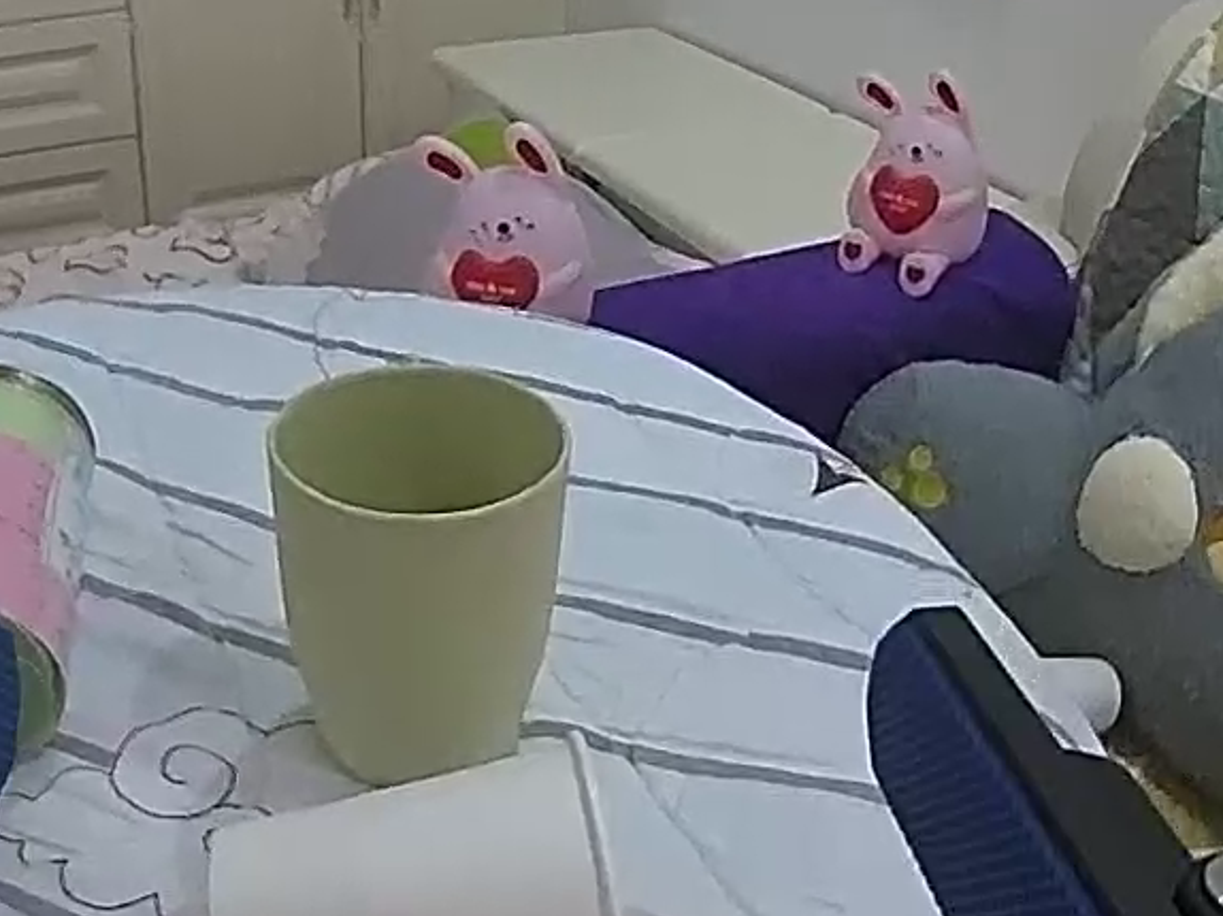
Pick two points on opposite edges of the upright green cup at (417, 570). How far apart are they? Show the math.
Actual span ≈ 7.1 cm
Edge pixels: (282, 586), (559, 555)
Span in pixels = √((559 − 282)² + (586 − 555)²) = 279 px
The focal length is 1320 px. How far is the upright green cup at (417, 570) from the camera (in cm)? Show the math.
Depth = focal length × actual span ÷ span in pixels = 1320 × 7.1 ÷ 279 = 33.6 cm
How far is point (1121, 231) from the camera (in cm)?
95.5
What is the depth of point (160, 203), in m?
2.205
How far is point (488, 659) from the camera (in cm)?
32.6
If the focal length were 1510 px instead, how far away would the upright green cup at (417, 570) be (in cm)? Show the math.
Depth = focal length × actual span ÷ span in pixels = 1510 × 7.1 ÷ 279 = 38.4 cm
